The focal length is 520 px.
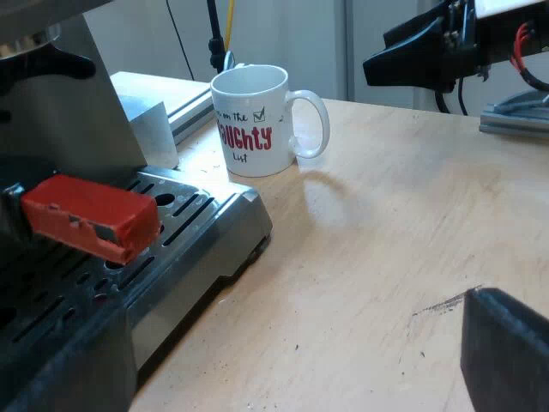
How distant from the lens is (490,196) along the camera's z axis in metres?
0.488

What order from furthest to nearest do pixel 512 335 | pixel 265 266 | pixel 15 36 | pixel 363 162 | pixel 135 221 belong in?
1. pixel 363 162
2. pixel 265 266
3. pixel 15 36
4. pixel 135 221
5. pixel 512 335

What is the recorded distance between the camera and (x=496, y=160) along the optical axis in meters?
0.538

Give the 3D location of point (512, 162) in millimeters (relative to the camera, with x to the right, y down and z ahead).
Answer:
(235, -57, 533)

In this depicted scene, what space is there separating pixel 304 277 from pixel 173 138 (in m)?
0.250

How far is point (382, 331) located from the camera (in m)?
0.370

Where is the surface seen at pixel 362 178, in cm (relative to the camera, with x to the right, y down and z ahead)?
(8.4, -4.1, 53.6)

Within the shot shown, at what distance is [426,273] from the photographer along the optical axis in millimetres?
414

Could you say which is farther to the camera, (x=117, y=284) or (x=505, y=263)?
(x=505, y=263)

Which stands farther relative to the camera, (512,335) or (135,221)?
(135,221)

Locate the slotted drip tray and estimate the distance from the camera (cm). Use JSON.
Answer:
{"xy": [197, 215], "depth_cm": 41.2}

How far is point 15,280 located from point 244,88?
313 mm

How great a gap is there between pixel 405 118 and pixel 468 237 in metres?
0.236

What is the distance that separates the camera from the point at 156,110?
54.3cm

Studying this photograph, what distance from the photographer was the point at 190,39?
61.48 inches

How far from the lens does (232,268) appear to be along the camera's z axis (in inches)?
16.28

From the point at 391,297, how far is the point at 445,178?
7.03 inches

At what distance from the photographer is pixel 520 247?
1.402ft
